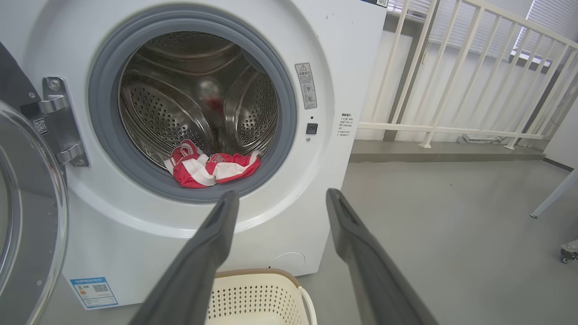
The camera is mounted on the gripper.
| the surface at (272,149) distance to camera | 449 millimetres |
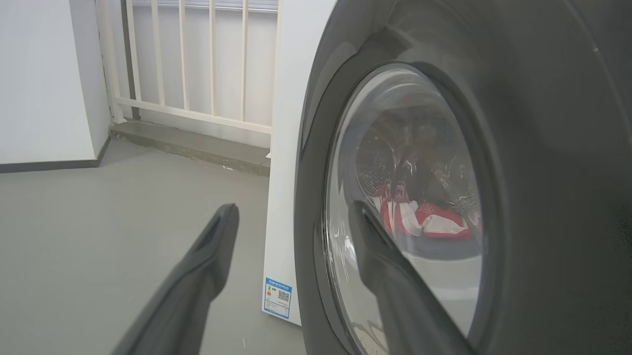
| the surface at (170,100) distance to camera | 1506 millimetres |
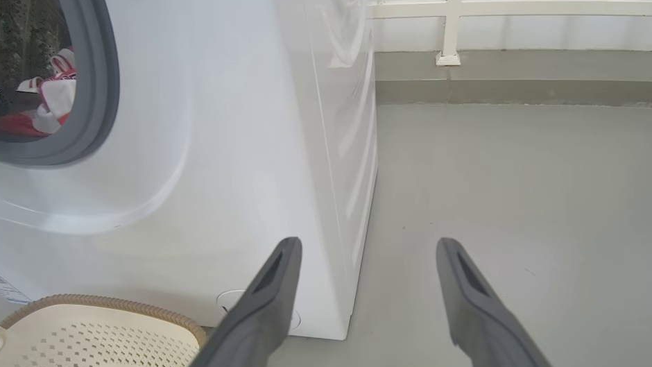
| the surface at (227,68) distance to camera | 235 millimetres |
